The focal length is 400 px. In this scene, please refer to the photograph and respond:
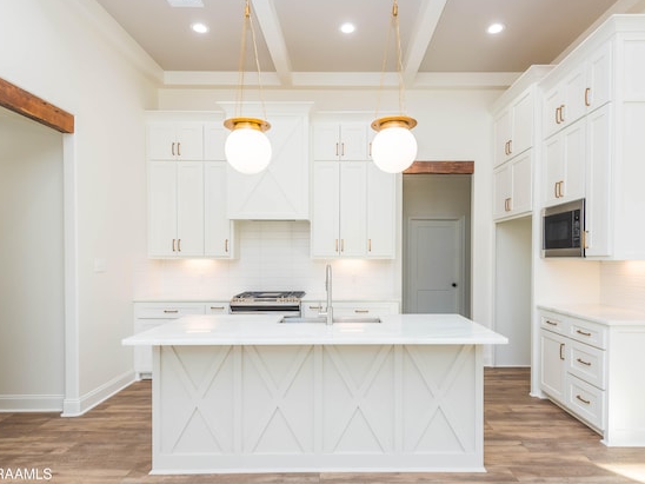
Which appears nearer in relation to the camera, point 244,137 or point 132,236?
point 244,137

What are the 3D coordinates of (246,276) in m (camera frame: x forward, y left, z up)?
(4.88, 0.92, -0.41)

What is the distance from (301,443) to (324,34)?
139 inches

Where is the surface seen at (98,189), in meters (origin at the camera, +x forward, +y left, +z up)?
(3.70, 2.04, 0.48)

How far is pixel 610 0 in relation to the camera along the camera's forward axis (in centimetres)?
335

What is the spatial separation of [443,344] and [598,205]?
5.53 ft

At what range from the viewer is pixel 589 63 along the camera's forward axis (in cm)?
306

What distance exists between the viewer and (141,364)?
432 centimetres

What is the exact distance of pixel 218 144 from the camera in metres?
4.54

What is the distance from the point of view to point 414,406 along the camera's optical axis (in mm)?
2499

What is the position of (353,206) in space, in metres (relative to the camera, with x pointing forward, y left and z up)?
(4.50, -0.35, 0.39)

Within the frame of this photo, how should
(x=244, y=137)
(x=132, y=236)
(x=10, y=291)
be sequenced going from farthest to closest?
1. (x=132, y=236)
2. (x=10, y=291)
3. (x=244, y=137)

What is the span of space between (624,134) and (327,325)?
244 cm

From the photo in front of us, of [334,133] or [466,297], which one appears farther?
[466,297]

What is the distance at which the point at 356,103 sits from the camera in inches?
194

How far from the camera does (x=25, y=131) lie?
345 centimetres

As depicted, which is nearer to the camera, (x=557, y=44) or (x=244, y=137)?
(x=244, y=137)

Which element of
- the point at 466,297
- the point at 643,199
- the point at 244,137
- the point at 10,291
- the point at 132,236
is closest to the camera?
the point at 244,137

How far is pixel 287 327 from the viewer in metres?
2.54

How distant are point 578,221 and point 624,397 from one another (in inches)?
50.7

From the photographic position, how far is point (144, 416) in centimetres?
338

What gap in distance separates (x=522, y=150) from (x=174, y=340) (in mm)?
3650

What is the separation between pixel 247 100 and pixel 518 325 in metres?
4.21
